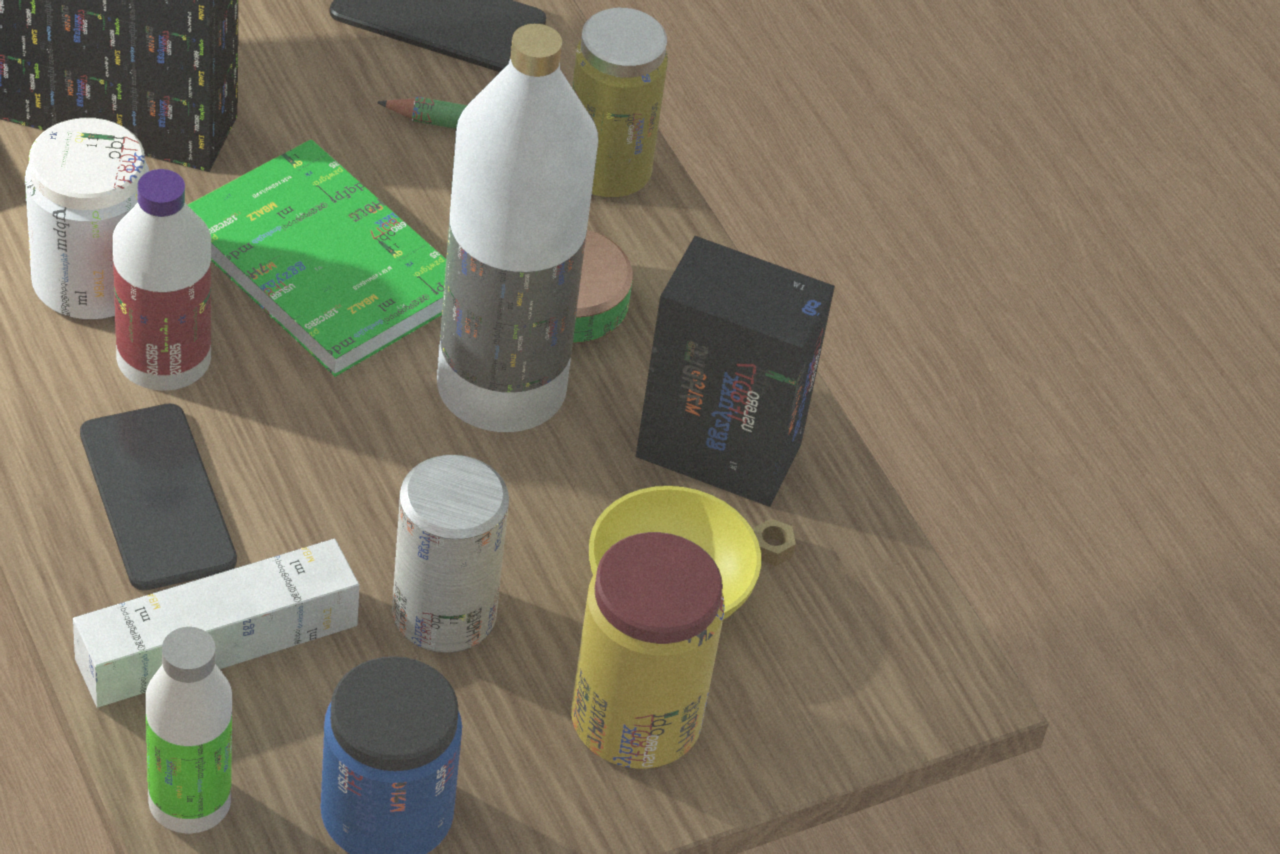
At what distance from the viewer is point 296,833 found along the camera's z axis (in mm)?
1912

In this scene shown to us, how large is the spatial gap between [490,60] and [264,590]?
55.0 centimetres

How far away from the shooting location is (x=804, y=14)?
3.789m

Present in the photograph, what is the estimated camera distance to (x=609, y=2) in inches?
148.35

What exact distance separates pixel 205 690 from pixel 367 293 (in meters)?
0.440

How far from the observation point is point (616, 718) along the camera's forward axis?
192.8 centimetres

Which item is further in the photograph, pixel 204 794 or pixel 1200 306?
pixel 1200 306

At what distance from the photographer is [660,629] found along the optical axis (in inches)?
73.35

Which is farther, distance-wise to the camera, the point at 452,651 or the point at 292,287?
the point at 292,287

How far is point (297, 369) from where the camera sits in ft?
7.069

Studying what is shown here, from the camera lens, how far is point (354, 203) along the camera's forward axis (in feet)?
7.336

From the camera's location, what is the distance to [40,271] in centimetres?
214.2

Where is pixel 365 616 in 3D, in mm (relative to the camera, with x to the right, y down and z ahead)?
(-174, 120, 2024)

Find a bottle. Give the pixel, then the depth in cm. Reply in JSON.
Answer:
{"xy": [516, 241], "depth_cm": 200.0}

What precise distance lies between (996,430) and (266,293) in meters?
1.370

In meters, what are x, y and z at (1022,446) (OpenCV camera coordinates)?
(0.403, 0.021, 3.373)

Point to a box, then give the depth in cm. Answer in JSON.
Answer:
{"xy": [732, 370], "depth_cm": 203.8}

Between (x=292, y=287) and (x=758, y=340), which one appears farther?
(x=292, y=287)

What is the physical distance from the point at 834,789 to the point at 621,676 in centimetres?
16.9
